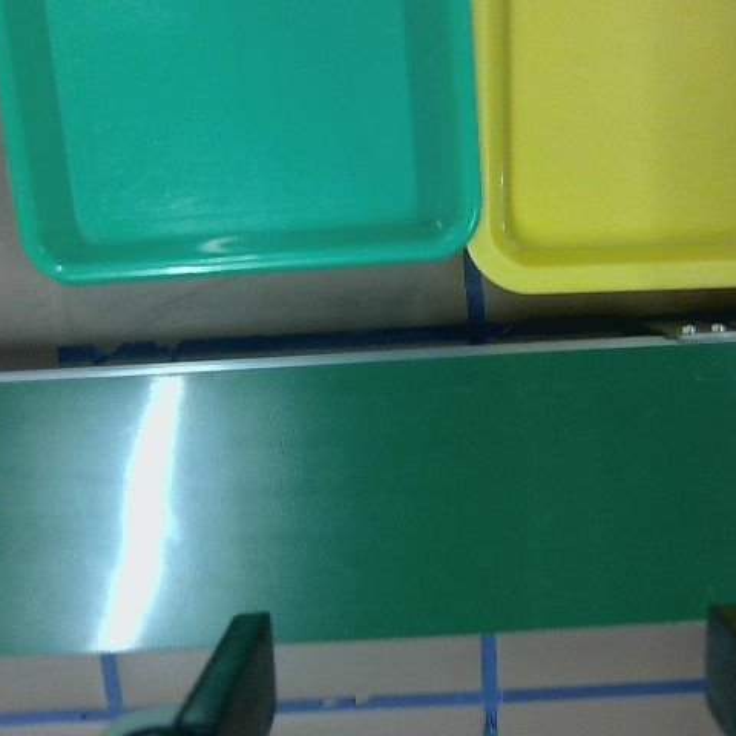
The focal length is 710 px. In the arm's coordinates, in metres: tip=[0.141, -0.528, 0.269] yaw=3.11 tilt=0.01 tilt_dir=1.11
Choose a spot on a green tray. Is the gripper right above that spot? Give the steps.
Green tray: at (192, 137)
Where the gripper would land: (458, 436)
Error right in the image ≈ -0.142 m
Error up in the image ≈ 0.160 m
Image right, in the arm's axes = (cos(yaw), sin(yaw)) = (cos(3.11), sin(3.11)) = (-1.000, 0.032)
Image up, in the arm's axes = (-sin(yaw), cos(yaw)) = (-0.032, -1.000)
Move = error right × image right + error up × image up = -0.142 × (-1.000, 0.032) + 0.160 × (-0.032, -1.000) = (0.137, -0.165) m
Goal = tip + move = (0.141, -0.528) + (0.137, -0.165) = (0.278, -0.693) m
Length of the move = √(0.137² + (-0.165)²) = 0.214 m
Lined up (within 0.02 m)? 0.214 ≥ 0.02, so no
